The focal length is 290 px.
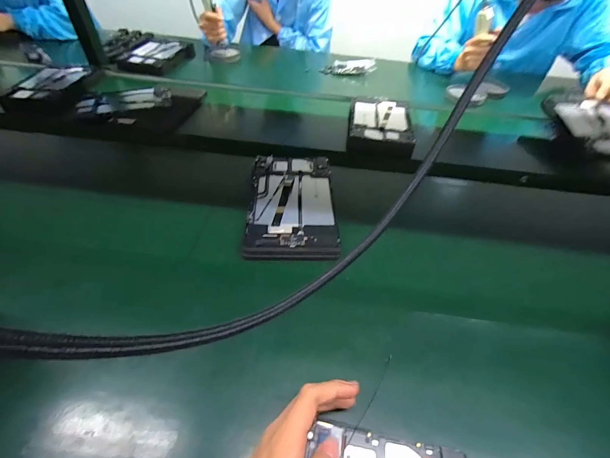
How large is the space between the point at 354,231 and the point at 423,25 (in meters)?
1.039

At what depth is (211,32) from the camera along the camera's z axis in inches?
36.19

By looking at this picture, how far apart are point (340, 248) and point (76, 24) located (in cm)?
95.1

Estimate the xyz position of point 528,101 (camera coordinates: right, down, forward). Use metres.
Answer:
(0.849, -0.485, 1.116)

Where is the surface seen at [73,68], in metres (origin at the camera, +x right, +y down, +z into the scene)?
(-0.675, -0.467, 0.847)

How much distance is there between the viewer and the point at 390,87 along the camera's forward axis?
118.2 centimetres

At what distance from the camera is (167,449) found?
29.3cm

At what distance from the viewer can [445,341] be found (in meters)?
0.391

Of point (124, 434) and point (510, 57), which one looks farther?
point (510, 57)

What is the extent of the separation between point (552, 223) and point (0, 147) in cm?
210.1

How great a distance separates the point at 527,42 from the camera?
1005mm

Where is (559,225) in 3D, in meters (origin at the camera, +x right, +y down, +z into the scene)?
(1.153, -0.017, 1.340)

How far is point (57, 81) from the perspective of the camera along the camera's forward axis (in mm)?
816

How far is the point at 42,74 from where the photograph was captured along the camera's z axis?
81.2 centimetres

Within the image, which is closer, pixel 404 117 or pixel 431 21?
pixel 404 117

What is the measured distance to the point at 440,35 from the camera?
1011mm

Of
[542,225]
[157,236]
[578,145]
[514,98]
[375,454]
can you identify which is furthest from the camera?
[542,225]

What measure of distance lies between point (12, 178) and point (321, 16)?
116.5 cm

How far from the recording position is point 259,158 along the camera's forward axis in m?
0.600

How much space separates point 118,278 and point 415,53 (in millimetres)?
1195

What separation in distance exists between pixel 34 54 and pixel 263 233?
1.028 m

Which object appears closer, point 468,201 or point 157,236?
point 157,236

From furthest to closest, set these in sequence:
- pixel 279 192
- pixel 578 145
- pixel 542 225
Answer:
1. pixel 542 225
2. pixel 578 145
3. pixel 279 192
